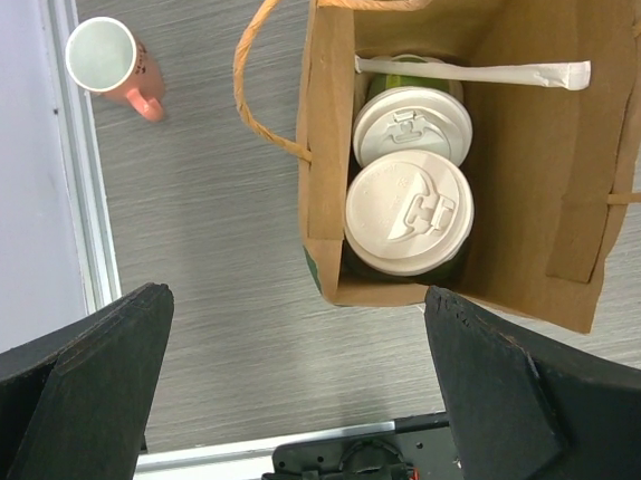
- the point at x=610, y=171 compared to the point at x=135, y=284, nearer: The point at x=610, y=171.
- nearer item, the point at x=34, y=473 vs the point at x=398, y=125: The point at x=34, y=473.
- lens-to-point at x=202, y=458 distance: 461 mm.
